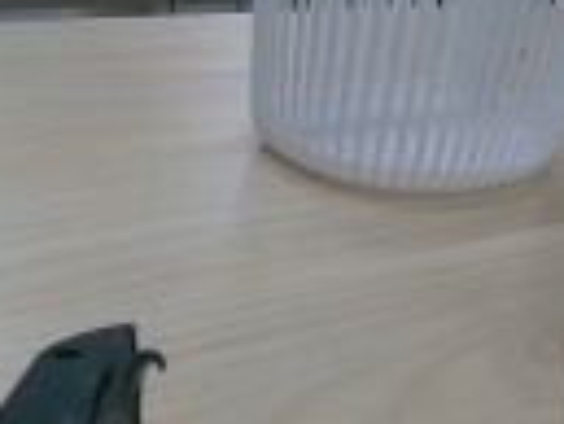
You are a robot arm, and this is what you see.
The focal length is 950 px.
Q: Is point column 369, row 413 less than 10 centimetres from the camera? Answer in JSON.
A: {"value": false}
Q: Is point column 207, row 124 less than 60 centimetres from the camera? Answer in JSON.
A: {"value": true}
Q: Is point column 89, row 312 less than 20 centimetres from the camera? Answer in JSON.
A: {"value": false}
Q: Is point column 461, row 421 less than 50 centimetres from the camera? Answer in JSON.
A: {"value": true}
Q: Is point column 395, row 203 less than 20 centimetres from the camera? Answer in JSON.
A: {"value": false}
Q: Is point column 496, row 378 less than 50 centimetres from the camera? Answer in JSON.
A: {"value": true}
